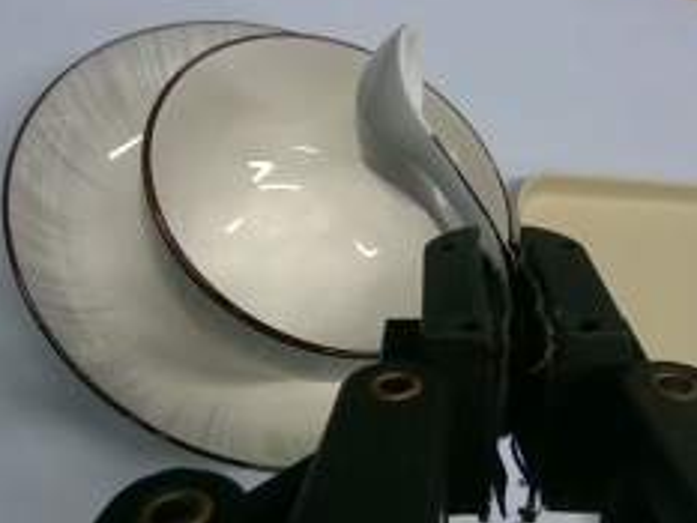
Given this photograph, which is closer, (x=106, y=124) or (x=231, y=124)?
(x=231, y=124)

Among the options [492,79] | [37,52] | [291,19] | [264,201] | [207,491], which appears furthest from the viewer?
[492,79]

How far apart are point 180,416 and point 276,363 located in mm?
35

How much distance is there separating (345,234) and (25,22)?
152 millimetres

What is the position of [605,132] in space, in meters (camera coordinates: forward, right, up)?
(0.386, 0.160, 0.080)

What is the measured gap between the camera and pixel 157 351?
21.7cm

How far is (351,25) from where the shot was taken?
343mm

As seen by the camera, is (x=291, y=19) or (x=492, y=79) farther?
(x=492, y=79)

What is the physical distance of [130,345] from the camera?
214 mm

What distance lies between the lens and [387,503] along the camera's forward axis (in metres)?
0.055

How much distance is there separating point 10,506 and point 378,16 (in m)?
0.281

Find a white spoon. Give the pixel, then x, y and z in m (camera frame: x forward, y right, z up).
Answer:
(402, 115), at (0.134, 0.011, 0.030)

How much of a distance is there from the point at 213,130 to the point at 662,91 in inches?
14.12

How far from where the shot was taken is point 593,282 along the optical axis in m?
0.090

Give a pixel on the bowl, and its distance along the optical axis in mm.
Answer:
[282, 198], 241 mm

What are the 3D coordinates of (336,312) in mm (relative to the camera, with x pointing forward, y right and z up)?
(235, -3, -18)

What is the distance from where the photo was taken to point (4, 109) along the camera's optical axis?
0.251m

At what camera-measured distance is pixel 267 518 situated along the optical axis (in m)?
0.064

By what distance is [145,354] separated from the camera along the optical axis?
8.43 inches
